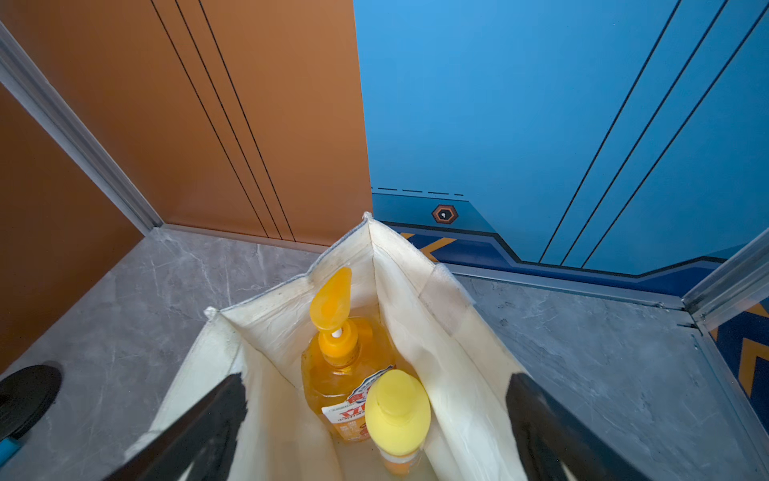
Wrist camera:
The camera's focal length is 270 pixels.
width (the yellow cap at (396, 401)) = 5.1 centimetres
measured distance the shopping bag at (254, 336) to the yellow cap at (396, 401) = 13.0 centimetres
